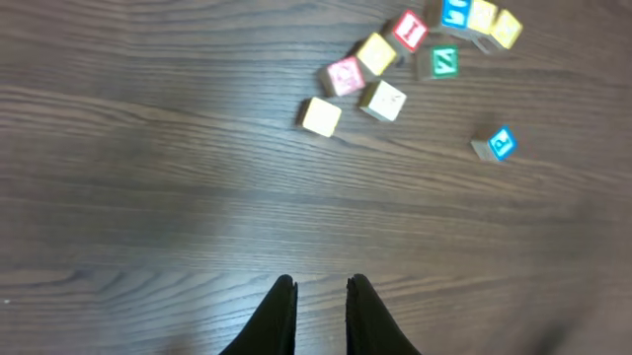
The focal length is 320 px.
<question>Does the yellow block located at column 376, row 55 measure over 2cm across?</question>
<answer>Yes</answer>
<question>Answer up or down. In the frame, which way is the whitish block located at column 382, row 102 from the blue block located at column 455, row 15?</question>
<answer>Down</answer>
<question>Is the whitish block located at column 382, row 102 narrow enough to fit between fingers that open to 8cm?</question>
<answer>Yes</answer>
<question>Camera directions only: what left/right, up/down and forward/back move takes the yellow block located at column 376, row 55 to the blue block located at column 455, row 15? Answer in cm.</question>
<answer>Right 8cm; up 5cm; forward 1cm</answer>
